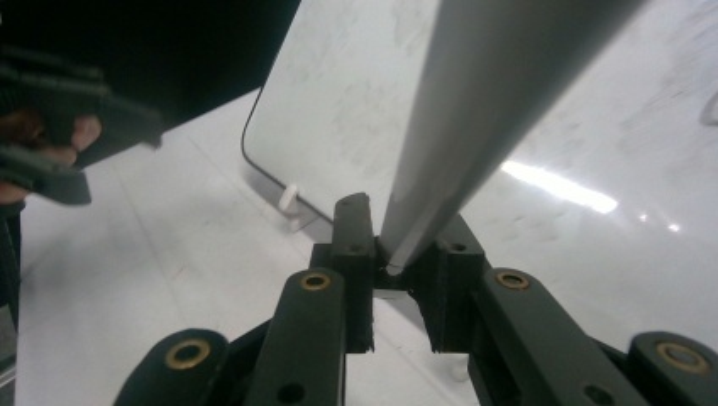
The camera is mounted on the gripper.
Judging by eye, the board @ (339,102) is 0.278 m from the camera.
The camera depth at the spot at (395,317) is 0.225 m.
The estimated distance from the spot at (158,224) to the spot at (258,158) is 0.118 m.
The picture puts the spot at (158,224) at a depth of 0.350 m.
From the viewpoint of this photo, the spot at (408,373) is 0.198 m away.
From the viewpoint of this photo, the spot at (258,158) is 0.336 m away.
Measured from the camera, the farther of the spot at (156,307) and the spot at (97,261) is the spot at (97,261).
